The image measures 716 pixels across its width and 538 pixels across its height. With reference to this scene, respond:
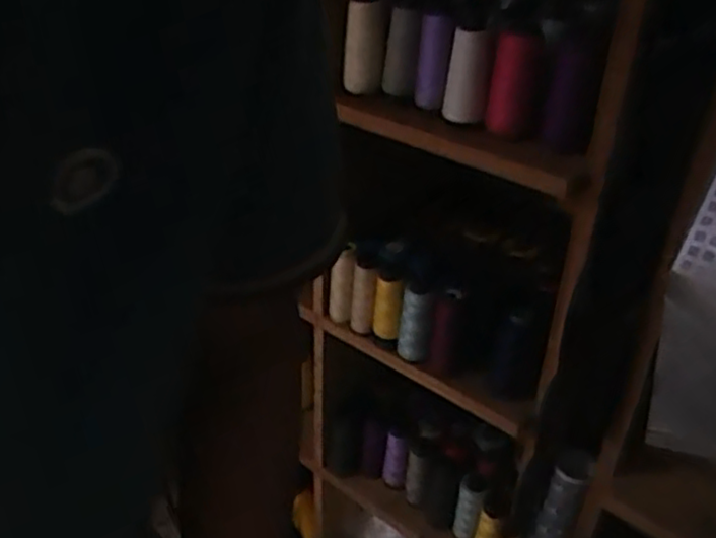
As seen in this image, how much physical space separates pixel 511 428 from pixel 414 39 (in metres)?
0.466

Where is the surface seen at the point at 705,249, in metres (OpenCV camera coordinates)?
(0.274, -0.016, 0.574)

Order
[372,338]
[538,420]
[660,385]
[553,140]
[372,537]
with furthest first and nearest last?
[372,537] > [372,338] > [538,420] > [553,140] > [660,385]

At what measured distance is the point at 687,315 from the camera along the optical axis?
1.866 feet

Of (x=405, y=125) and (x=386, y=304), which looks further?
(x=386, y=304)

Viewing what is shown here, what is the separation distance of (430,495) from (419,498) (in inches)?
1.25

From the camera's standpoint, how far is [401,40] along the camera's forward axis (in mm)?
780

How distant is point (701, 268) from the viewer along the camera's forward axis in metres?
0.575

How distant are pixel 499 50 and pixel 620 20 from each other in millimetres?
134

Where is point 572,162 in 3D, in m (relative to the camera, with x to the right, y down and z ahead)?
(0.208, -0.103, 0.703)

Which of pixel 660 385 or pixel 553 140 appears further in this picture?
pixel 553 140

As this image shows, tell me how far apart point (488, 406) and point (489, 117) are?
1.148ft

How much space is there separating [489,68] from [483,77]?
11mm

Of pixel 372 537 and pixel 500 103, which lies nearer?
pixel 500 103

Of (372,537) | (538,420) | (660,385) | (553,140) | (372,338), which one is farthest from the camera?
(372,537)

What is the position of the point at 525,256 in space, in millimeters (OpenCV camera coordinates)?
(221, -17, 956)

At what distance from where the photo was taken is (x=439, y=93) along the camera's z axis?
0.774 meters

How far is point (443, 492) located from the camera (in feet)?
3.472

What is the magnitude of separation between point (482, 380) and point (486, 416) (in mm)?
44

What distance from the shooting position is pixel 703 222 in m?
0.574

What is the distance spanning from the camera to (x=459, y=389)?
2.980ft

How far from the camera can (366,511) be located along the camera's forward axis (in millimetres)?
1143

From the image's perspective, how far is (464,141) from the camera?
75.6 centimetres
